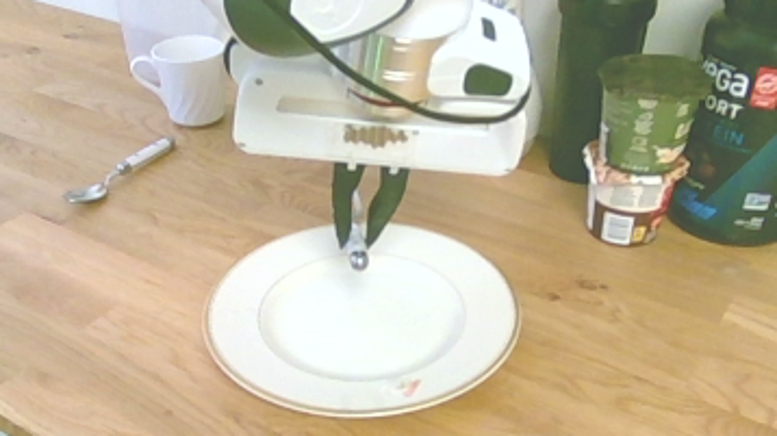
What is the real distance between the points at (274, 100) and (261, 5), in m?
0.15
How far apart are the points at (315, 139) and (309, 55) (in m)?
0.06
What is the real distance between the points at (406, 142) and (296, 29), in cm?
17.6
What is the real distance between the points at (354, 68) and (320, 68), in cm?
3.5
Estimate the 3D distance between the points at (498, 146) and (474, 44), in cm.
8.4
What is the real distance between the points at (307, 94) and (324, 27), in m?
0.13
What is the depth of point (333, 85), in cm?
54.0
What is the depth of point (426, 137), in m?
0.57
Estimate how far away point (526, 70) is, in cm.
52.3
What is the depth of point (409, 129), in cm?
56.7
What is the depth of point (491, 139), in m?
0.57
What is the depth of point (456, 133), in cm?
56.9
